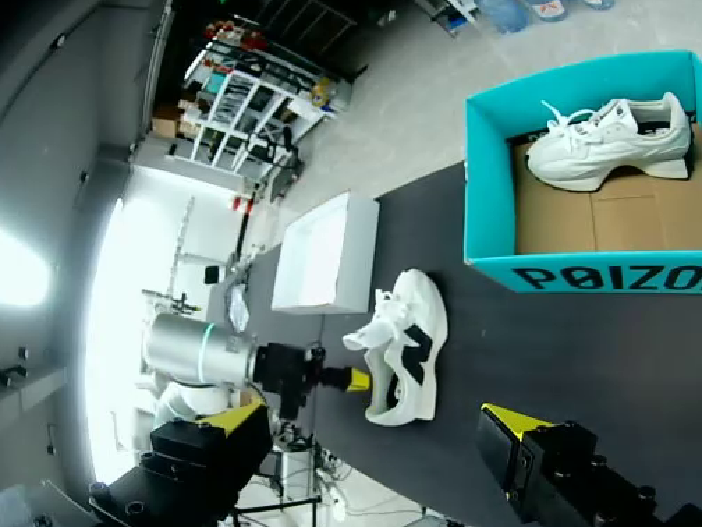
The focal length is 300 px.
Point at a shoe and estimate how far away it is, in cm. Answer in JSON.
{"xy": [408, 345], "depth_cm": 49.7}
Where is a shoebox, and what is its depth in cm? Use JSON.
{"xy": [624, 272], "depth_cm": 23.1}
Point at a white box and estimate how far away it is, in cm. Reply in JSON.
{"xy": [325, 253], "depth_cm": 90.1}
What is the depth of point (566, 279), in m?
0.31
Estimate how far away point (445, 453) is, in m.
0.48
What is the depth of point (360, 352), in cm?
70.5
